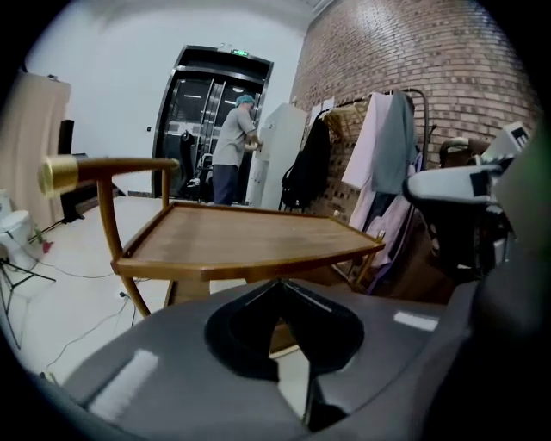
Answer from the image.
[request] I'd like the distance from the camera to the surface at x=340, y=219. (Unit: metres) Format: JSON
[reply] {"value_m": 1.14}
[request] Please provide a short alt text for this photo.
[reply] A fisheye view shows a wooden cart in a room with a brick wall, hanging clothes and a person in the background.
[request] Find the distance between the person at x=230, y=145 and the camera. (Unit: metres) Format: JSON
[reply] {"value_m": 1.11}
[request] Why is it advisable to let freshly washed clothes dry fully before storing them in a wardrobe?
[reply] Storing clothes while they are still damp can cause mildew and unpleasant odours.
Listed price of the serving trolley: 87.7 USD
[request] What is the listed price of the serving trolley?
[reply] The listed price of the serving trolley is 87.7 USD.
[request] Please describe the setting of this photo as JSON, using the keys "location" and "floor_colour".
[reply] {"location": "indoor room", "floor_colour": "white"}
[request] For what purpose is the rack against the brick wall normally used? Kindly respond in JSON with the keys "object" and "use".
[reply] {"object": "rack", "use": "hanging clothes"}
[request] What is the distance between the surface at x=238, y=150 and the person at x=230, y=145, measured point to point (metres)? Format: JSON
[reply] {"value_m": 0.09}
